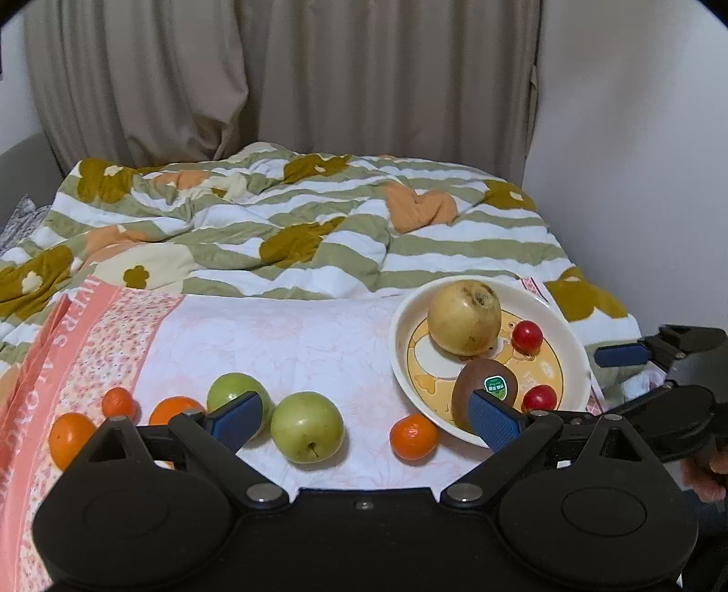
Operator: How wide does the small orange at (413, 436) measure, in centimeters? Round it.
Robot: 4 centimeters.
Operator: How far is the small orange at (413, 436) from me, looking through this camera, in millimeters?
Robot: 237 millimeters.
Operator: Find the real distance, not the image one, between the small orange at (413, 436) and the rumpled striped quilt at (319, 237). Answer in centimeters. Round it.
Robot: 58 centimeters.
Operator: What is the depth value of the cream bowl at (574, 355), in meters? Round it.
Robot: 0.30 meters.
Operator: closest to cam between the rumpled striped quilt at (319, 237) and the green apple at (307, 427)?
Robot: The green apple.
